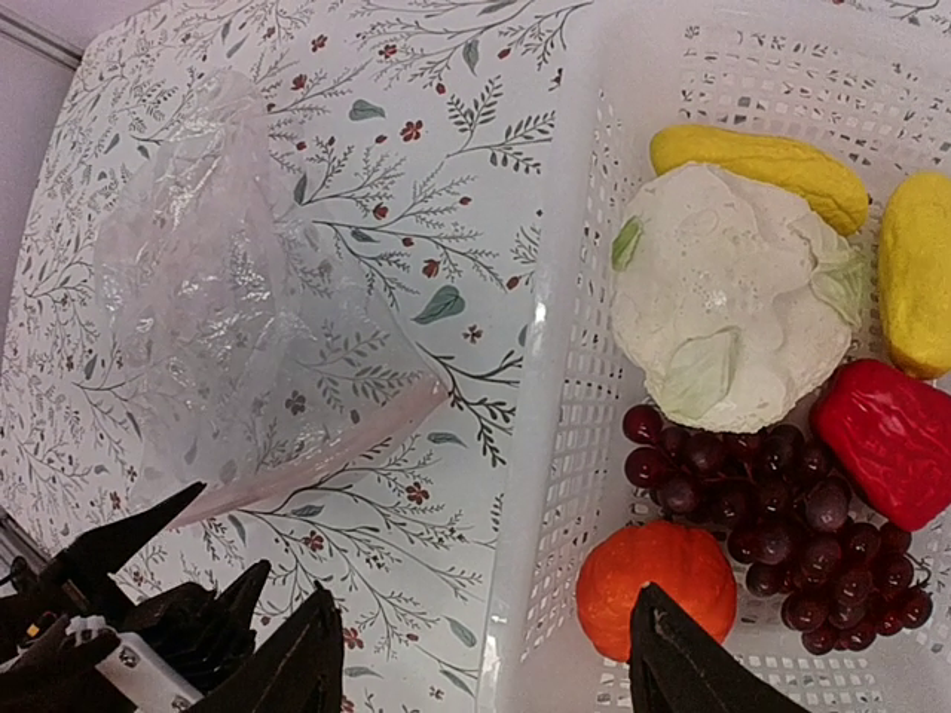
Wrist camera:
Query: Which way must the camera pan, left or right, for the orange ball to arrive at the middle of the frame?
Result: right
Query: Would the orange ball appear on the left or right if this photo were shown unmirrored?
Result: right
